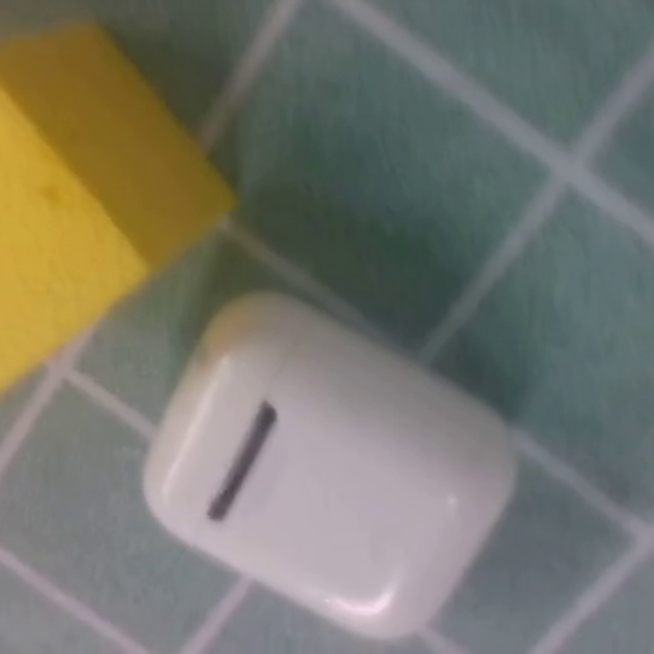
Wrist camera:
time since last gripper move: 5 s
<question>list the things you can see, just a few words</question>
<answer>white rounded case, yellow block</answer>
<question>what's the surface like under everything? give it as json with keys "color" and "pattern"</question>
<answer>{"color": "green", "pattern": "grid of pale lines"}</answer>
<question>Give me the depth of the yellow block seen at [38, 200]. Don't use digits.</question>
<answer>Six inches.</answer>
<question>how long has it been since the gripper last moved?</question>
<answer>it's been 5 seconds since the gripper last moved.</answer>
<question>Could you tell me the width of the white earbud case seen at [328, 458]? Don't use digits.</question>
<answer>Two inches.</answer>
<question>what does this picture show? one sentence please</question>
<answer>a slightly blurry close-up of a glossy white rounded case with a dark slot, next to part of a yellow block on a checked surface.</answer>
